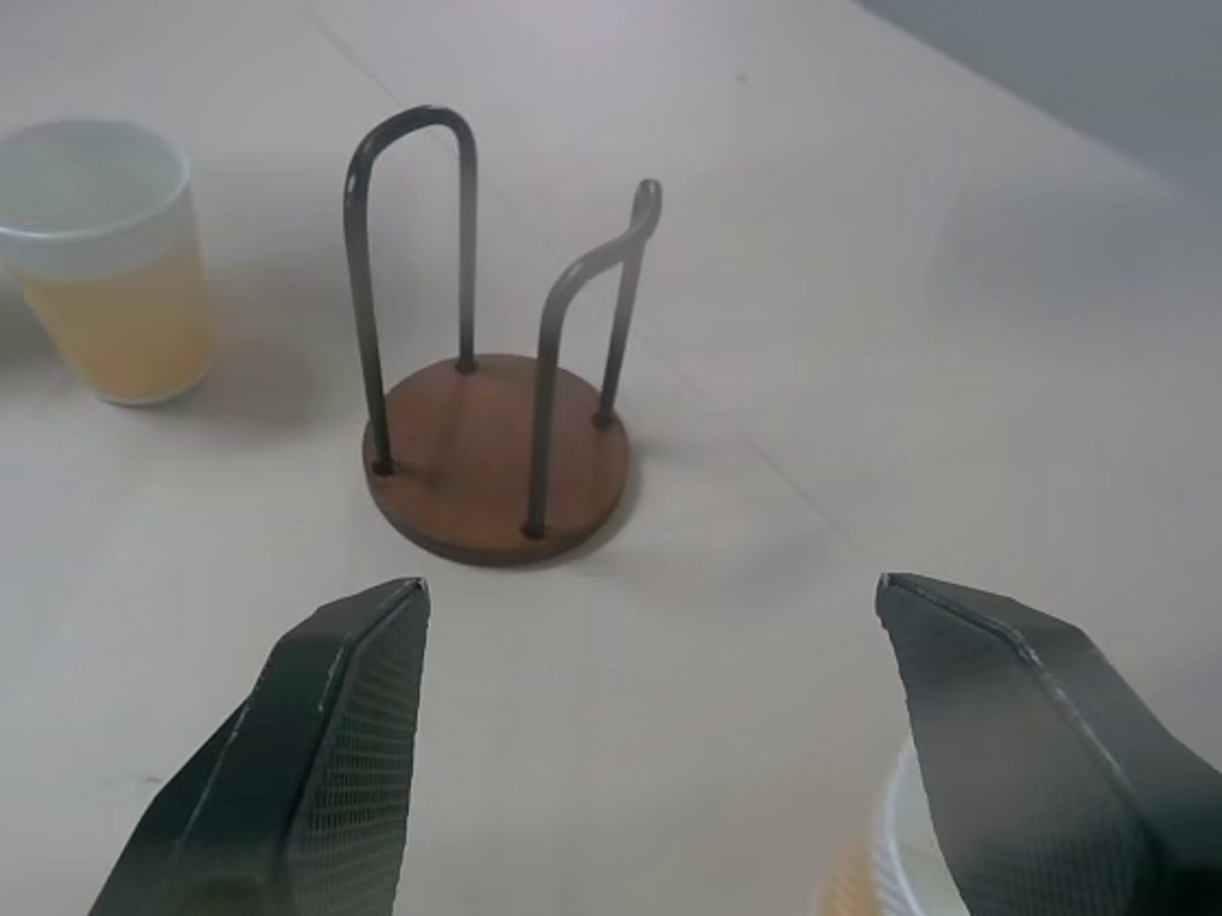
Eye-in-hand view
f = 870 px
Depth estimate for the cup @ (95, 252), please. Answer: Roughly 29.1 cm
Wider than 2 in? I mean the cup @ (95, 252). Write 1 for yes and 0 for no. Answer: 1
